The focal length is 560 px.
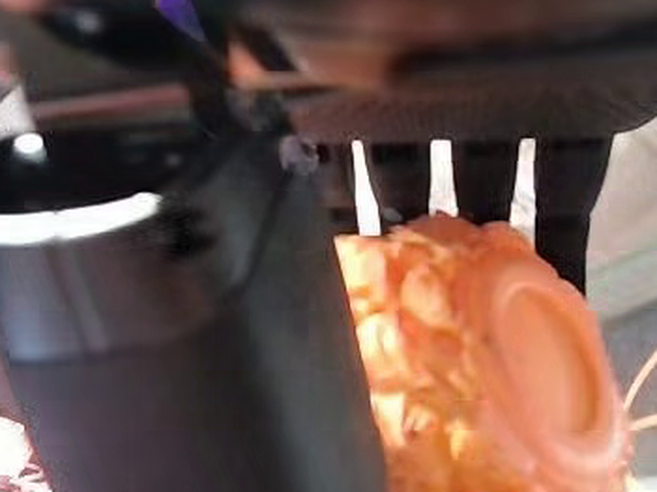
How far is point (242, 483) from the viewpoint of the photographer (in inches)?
2.38

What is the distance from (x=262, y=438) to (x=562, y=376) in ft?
0.20

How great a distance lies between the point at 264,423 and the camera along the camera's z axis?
2.39 inches

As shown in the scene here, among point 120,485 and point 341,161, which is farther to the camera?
point 341,161

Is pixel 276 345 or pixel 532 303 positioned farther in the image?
pixel 532 303

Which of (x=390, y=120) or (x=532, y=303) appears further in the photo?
(x=532, y=303)

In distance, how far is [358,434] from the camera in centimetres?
7.1

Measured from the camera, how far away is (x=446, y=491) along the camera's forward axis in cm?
8.2

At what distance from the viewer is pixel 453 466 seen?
3.24 inches

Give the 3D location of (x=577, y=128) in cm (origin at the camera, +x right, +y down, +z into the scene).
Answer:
(3.2, -1.6, 7.1)

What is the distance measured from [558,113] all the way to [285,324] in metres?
0.04

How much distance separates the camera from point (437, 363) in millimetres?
93

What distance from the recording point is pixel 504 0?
5.2 cm

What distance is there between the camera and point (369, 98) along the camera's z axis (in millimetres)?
64

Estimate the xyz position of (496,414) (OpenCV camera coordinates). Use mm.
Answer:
(27, 27, 87)

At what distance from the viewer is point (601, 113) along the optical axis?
6.7 cm

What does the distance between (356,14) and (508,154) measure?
0.199 feet

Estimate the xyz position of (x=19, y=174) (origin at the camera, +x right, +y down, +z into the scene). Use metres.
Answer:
(-0.026, -0.006, 0.055)

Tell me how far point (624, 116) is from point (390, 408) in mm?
54

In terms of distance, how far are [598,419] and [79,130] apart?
0.286ft

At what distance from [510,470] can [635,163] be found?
56.0 centimetres
